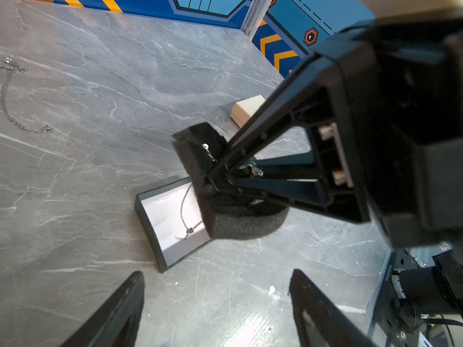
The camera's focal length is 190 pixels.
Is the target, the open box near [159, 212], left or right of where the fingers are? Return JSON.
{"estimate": "left"}
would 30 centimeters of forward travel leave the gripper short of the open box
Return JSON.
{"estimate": false}
